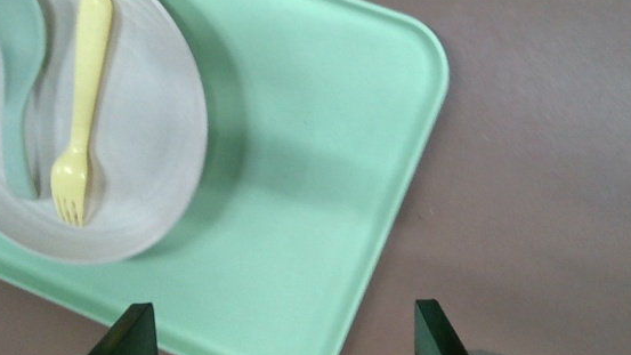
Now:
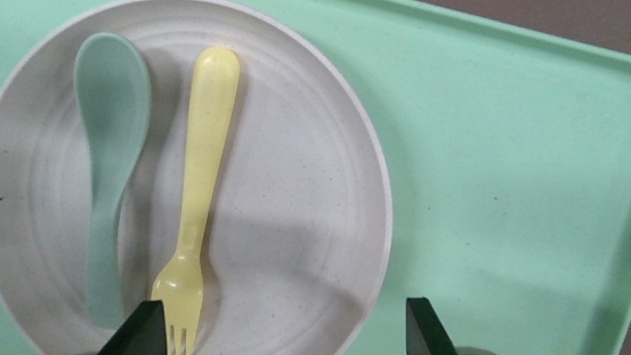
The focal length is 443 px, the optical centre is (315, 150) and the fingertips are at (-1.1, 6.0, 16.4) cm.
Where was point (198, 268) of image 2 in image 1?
[85, 158]
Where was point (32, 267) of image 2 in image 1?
out of view
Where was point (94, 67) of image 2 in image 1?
[0, 0]
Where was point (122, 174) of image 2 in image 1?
[26, 84]
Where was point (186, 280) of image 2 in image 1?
[77, 167]
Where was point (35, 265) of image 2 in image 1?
out of view
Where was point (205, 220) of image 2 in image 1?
[90, 123]
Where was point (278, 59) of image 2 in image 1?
[140, 3]
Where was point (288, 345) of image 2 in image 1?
[150, 220]
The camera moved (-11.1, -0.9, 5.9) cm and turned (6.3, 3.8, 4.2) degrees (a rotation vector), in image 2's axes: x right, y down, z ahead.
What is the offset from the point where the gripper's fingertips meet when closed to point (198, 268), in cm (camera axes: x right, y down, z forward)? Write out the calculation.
Same point in image 1: (85, 158)
Lens distortion: small
With the camera's turn undone = (85, 158) rotated by (-6.3, -3.8, -4.2) degrees = (47, 227)
Parallax in x = 47 - 198 = -151 px
Pixels from centre = 47 - 315 = -268 px
Depth = (focal length · move right - pixels from centre · move ahead) / parallax = (443 · (-11.1) - (-268) · 5.9) / (-151) = (-4917.3 - (-1581.2)) / (-151) = -3336.1 / (-151) = 22.1 cm
Right of the camera = (x - centre x) · depth / focal length = (198 - 315) · 22.1 / 443 = -5.8 cm
Down from the camera = (y - centre y) · depth / focal length = (268 - 150) · 22.1 / 443 = 5.9 cm
Offset = (right, down, depth) - fingertips = (-5.8, 5.9, 22.1) - (-1.1, 6.0, 16.4) = (-4.7, -0.1, 5.7) cm
Between the fingers? no
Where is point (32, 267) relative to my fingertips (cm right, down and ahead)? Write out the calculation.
Same point in image 1: out of view, so can't triangulate
Depth ≈ 21.7 cm
Right of the camera ≈ -14.0 cm
Down from the camera ≈ 5.8 cm
Offset = (right, down, depth) - fingertips = (-14.0, 5.8, 21.7) - (-1.1, 6.0, 16.4) = (-12.9, -0.2, 5.3) cm
Between the fingers? no
